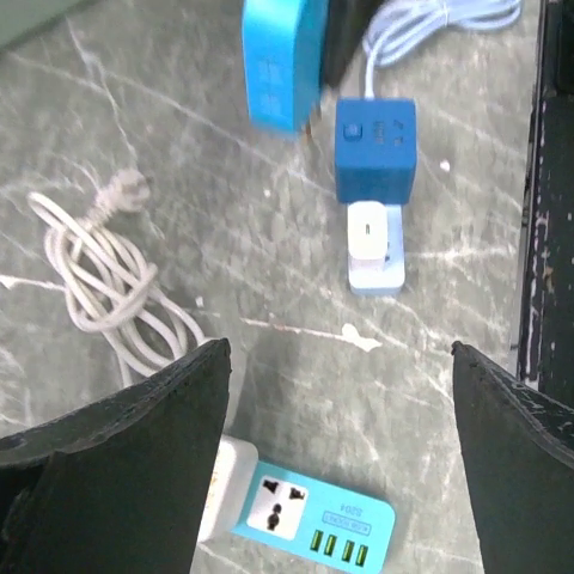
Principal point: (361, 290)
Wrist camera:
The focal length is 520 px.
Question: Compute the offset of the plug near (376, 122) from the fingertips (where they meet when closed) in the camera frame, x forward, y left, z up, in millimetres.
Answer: (228, -16, 140)

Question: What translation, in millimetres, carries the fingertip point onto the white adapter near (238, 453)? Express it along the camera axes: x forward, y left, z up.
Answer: (156, 67, -80)

